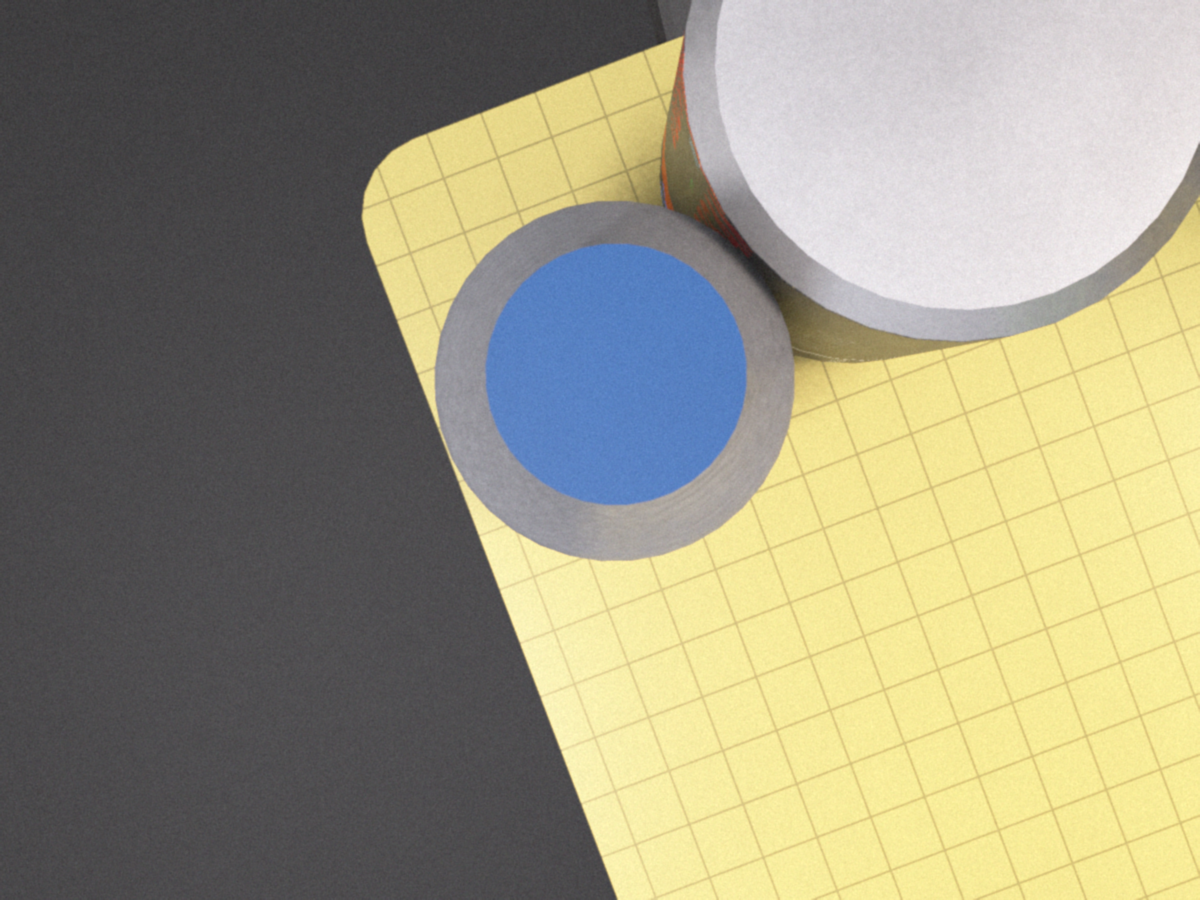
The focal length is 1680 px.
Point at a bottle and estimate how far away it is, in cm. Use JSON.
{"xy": [614, 381], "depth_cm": 19.3}
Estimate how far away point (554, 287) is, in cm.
19.2
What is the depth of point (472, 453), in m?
0.228
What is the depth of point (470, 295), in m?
0.230
